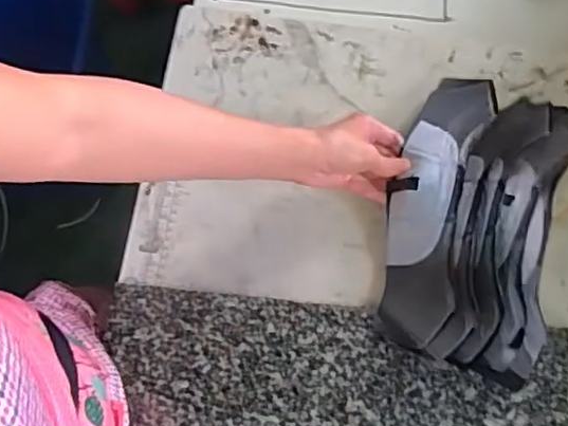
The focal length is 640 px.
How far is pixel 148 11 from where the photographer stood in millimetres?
1562

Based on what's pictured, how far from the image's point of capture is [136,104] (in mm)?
488

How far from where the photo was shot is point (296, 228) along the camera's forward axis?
26.11 inches

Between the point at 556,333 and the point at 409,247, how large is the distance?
0.540ft

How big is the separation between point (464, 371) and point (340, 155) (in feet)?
0.761

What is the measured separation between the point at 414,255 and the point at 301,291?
0.116 m

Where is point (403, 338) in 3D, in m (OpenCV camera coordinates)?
(0.111, 0.116, 0.584)

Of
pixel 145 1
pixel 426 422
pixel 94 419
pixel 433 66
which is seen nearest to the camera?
pixel 94 419

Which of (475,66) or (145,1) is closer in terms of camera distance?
(475,66)

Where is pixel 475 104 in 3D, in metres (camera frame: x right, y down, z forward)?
(0.204, -0.116, 0.670)

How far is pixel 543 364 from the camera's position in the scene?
1.932 feet

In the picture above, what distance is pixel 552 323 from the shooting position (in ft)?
2.033

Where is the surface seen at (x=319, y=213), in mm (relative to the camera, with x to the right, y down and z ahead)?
(38, 0, 668)

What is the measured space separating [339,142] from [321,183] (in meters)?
0.047

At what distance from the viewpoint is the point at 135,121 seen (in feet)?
1.592

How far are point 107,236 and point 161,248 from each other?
0.914 metres

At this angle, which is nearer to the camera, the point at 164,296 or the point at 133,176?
the point at 133,176

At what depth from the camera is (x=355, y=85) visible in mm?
735

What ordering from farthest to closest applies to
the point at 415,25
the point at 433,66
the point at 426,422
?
the point at 415,25 → the point at 433,66 → the point at 426,422

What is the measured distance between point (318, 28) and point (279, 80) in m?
0.088

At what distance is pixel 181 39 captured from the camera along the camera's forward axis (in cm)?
75.2

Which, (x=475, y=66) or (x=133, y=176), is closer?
(x=133, y=176)

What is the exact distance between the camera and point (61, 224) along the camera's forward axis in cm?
147.5
